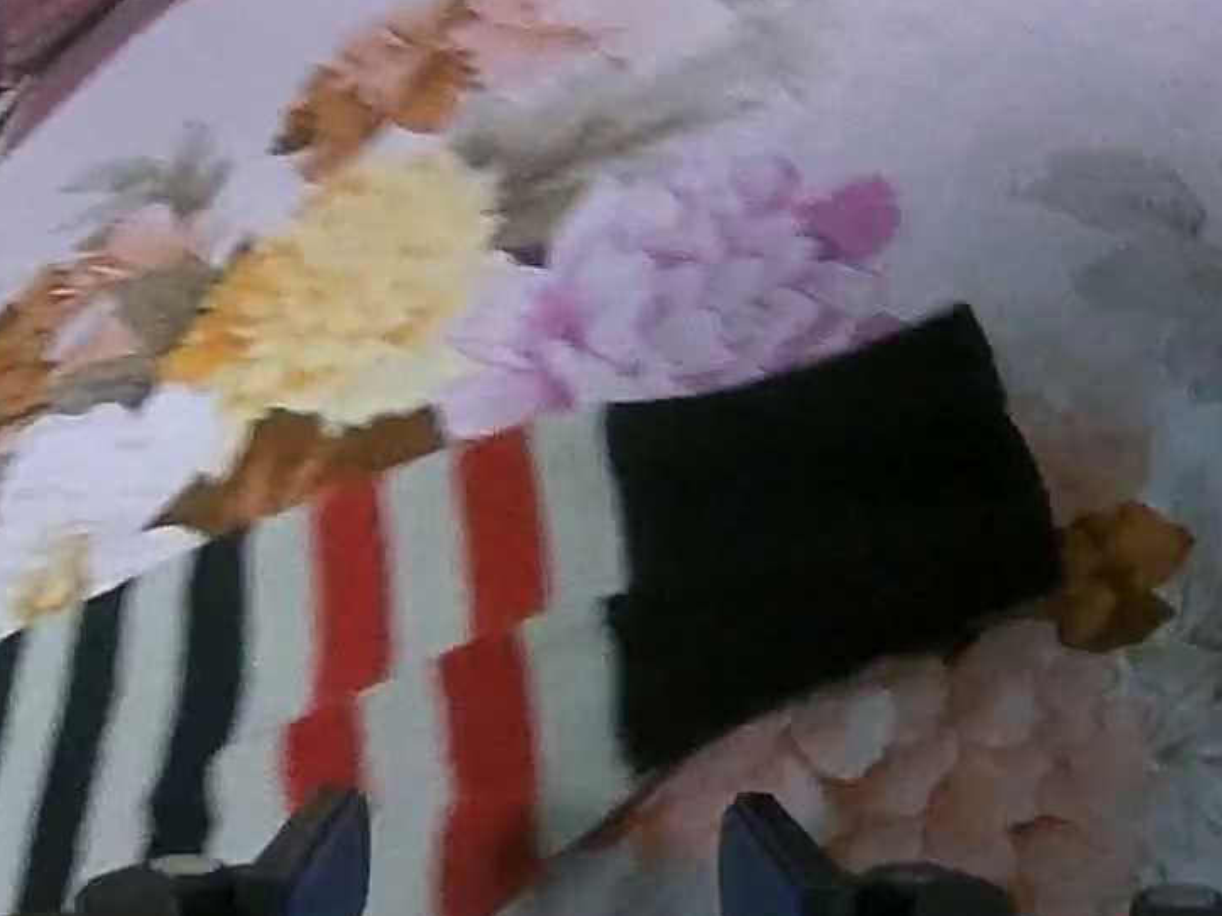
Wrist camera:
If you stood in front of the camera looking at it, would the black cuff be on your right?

no

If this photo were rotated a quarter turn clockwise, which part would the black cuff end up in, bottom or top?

bottom

